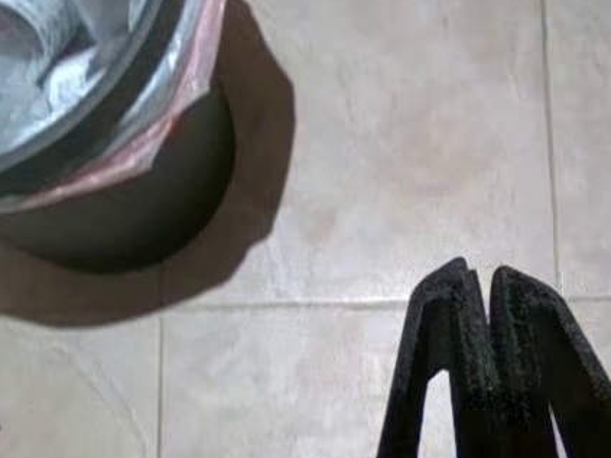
Query: Estimate the camera's range to point (x=551, y=46). (in cm) Tell me briefly.
Result: Somewhere near 74.6 cm.
Query: Point (x=119, y=114) — depth in cm? Tell me briefly.
Result: It's 48.7 cm away.
Query: Estimate how far from the lens point (x=269, y=242) is. (in cm) Tell me briefly.
Result: It's roughly 74.4 cm from the lens.
Query: From point (x=532, y=185), how far is point (x=272, y=162) in cm? Tell me briefly.
Result: Looks like 20.6 cm.
